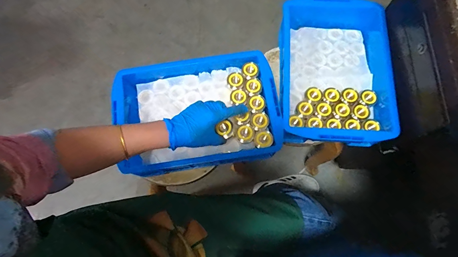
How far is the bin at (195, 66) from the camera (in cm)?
60.2
